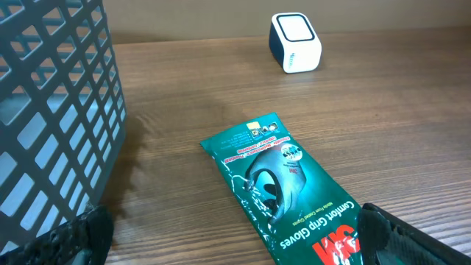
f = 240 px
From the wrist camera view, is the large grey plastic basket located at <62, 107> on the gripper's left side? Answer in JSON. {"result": true}
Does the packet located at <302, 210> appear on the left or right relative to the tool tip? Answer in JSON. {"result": "right"}
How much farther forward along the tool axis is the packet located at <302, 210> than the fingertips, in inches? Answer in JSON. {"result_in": 5.7}
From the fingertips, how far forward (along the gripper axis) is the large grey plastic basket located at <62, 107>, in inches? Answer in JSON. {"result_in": 4.4}
